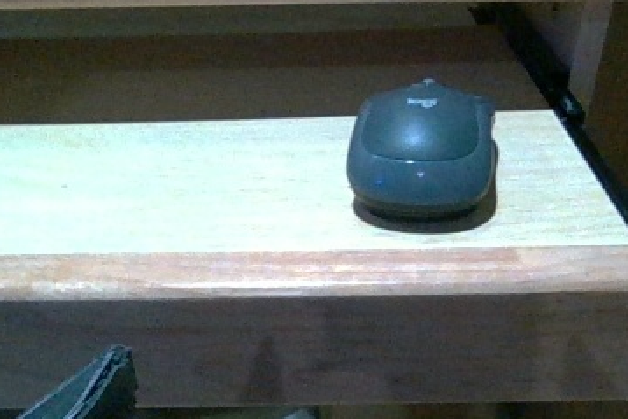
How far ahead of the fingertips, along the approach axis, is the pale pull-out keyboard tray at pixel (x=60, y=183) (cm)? 19.2 cm
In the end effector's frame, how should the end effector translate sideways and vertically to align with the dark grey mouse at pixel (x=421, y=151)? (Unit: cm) 1.5 cm right, 3.6 cm down
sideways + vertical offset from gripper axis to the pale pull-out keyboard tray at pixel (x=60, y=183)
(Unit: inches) 5.4 in left, 2.7 in down
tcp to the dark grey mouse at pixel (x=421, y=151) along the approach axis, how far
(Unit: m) 0.155 m
